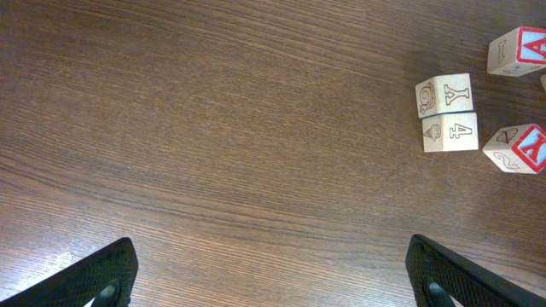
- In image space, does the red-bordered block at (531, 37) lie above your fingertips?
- Yes.
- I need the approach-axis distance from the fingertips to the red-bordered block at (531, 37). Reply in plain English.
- In the gripper's forward direction, the gap from the tips to the red-bordered block at (531, 37) measures 0.173 metres.
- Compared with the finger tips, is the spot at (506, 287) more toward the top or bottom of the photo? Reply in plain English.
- The spot at (506, 287) is closer to the bottom edge than the finger tips.
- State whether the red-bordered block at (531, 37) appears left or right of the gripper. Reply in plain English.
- Measured against the claw, the red-bordered block at (531, 37) lies right.
